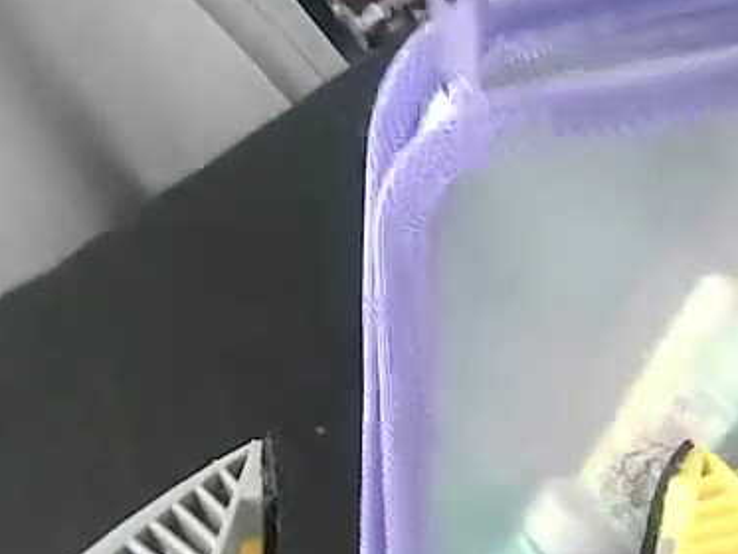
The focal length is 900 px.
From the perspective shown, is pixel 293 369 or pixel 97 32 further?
pixel 97 32

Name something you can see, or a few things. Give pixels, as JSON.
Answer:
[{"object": "pouch", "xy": [689, 206]}]

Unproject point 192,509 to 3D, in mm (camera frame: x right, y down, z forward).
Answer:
(-24, 32, 122)

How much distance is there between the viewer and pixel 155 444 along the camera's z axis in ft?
1.283

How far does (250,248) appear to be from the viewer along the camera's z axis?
456 mm

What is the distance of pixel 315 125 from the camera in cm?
51.2

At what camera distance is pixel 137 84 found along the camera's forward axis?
601mm

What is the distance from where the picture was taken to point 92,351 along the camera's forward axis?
0.450 m

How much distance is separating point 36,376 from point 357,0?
139.3 centimetres

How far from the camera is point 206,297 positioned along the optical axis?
443 millimetres

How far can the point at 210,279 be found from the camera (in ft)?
1.477

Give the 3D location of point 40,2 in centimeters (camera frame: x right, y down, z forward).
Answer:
(-19.9, -16.6, 55.5)

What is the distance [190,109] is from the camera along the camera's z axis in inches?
24.62

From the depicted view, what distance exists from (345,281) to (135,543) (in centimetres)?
30.6

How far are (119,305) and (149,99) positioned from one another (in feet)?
0.644

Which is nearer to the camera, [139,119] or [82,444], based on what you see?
[82,444]

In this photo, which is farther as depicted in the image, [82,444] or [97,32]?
[97,32]

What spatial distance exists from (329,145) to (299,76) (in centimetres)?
21.0
